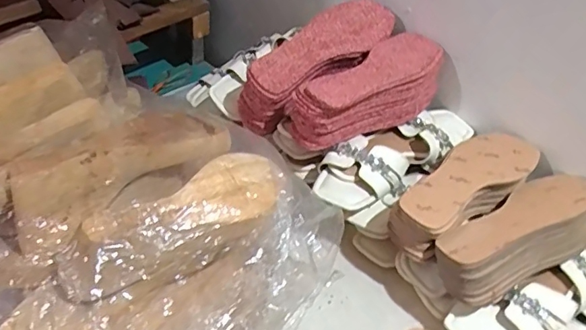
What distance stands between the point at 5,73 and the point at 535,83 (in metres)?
0.691

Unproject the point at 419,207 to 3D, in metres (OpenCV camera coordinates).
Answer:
(0.146, 0.049, 0.584)

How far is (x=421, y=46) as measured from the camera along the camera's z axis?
741mm

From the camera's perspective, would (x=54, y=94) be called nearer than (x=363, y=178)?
Yes

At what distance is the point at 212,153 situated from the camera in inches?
19.92

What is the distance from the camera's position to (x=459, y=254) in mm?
557

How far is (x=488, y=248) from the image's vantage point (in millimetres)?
555

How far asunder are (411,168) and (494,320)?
0.753 feet

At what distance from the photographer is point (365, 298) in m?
0.654

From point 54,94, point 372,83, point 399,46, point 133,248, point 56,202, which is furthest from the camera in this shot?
point 399,46

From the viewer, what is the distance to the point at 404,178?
710mm

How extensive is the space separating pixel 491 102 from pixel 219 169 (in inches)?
18.27

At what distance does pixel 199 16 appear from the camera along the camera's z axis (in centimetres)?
104.5

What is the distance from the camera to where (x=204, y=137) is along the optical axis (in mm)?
510

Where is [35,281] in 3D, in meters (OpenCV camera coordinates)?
(-0.204, 0.093, 0.402)

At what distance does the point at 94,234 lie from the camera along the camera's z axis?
0.408 m

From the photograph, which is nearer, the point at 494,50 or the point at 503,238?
the point at 503,238

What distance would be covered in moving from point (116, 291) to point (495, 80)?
0.593 metres

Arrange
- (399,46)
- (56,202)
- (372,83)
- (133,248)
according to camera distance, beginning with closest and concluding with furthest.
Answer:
(133,248), (56,202), (372,83), (399,46)

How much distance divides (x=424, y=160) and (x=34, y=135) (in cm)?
48.7

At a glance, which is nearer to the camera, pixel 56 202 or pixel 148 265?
pixel 148 265

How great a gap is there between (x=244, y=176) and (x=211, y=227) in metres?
0.073

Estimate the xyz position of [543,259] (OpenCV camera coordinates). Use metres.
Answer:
(0.293, 0.110, 0.591)
